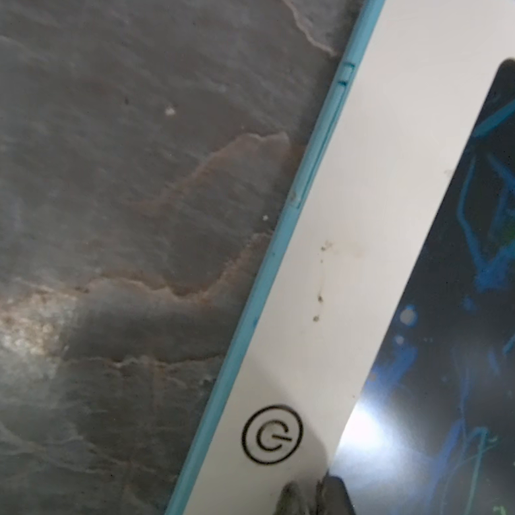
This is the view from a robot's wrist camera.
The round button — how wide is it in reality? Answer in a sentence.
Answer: It measures about 1.3cm.
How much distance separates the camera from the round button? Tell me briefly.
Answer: Somewhere near 9.2cm.
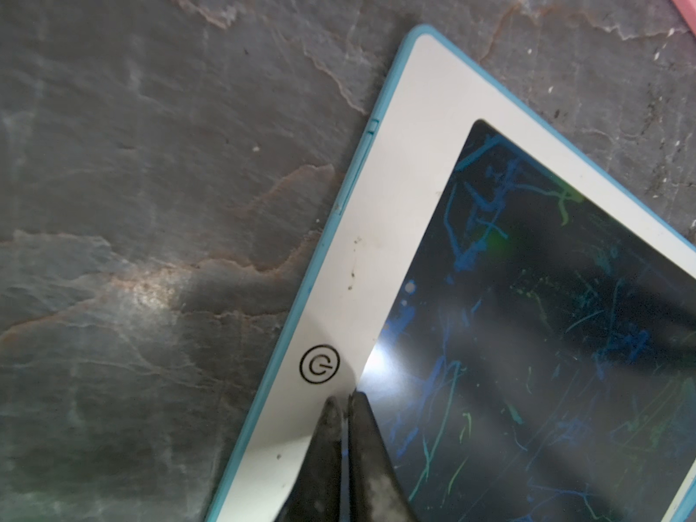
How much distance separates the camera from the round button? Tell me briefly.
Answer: Somewhere near 9.0cm.
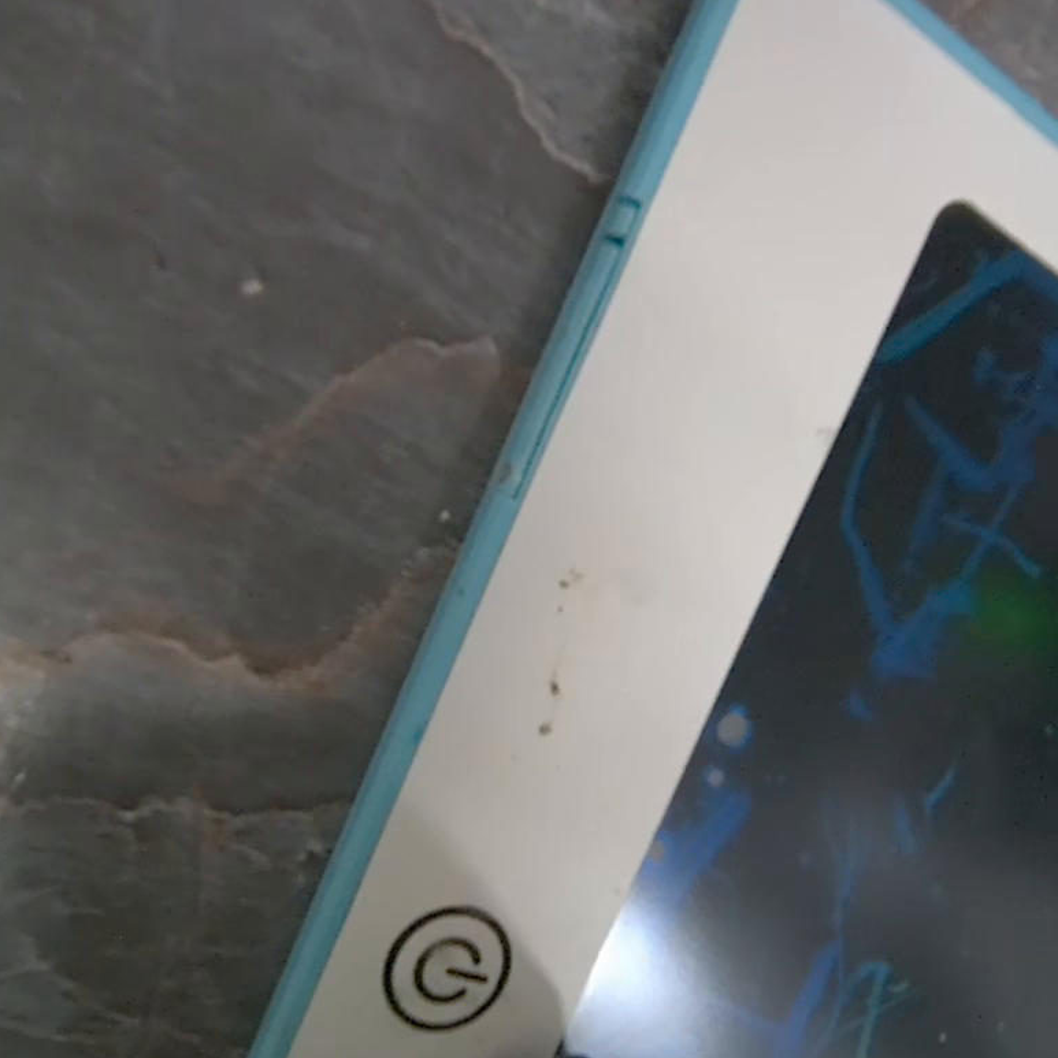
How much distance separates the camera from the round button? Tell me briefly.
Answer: Somewhere near 9.1cm.
